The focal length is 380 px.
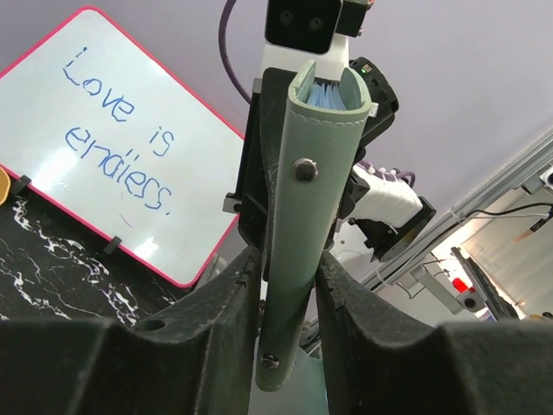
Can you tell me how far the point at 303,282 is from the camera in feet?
0.361

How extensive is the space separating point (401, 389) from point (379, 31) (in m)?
0.758

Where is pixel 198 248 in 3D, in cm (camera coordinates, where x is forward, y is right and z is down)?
(67.0, -13.6, 7.2)

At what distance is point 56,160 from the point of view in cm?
58.3

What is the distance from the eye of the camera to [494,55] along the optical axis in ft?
2.284

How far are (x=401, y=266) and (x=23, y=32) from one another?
89.5 cm

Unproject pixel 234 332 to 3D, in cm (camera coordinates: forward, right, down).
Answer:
(8.5, -0.9, 2.8)

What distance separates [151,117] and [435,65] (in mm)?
534

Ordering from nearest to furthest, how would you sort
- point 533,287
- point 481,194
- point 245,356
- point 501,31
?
point 245,356 → point 501,31 → point 481,194 → point 533,287

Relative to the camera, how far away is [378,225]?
57.4 centimetres

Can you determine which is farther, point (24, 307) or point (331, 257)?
point (24, 307)

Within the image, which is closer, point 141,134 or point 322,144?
point 322,144

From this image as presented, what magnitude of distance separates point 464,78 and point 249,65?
41.6 cm

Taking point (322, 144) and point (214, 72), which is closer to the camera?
point (322, 144)

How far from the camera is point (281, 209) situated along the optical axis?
9.5 centimetres

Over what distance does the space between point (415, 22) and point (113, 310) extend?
0.706m

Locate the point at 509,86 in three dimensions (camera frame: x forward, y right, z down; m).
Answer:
(0.714, 0.455, -0.237)

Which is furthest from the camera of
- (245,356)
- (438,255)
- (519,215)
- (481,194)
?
(438,255)

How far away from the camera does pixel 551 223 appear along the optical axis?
3.199m

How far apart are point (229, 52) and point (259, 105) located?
0.544 meters

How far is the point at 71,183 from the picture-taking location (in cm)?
58.9

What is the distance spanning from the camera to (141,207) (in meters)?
0.634

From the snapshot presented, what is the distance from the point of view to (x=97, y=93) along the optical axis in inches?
24.51
